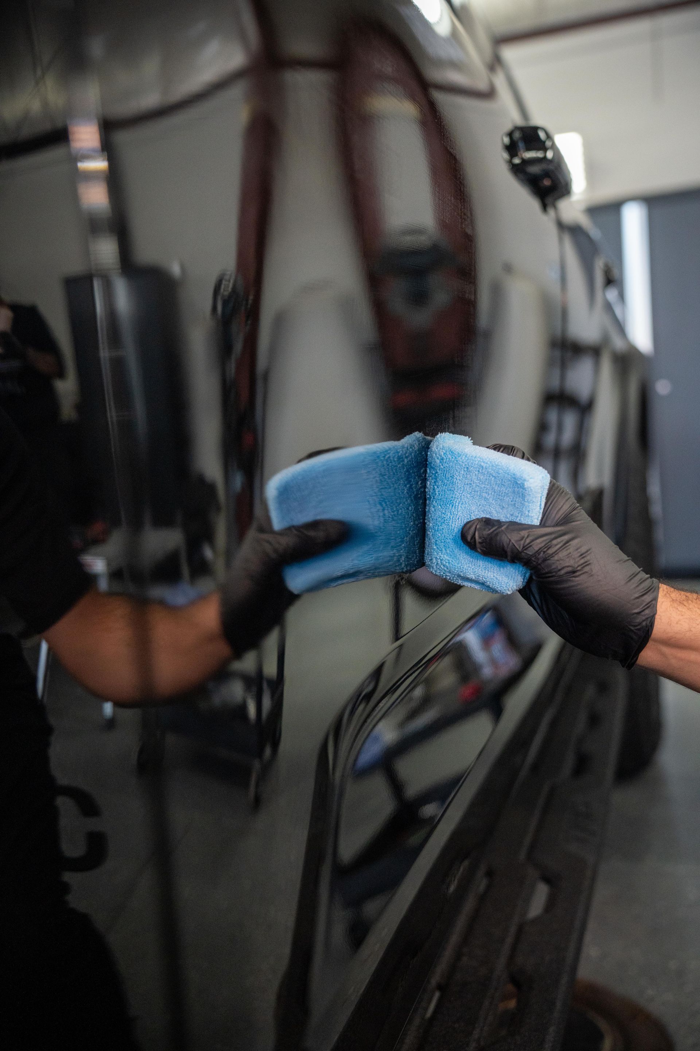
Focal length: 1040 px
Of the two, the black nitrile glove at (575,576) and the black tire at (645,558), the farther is the black tire.
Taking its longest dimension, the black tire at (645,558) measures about 0.7 m.
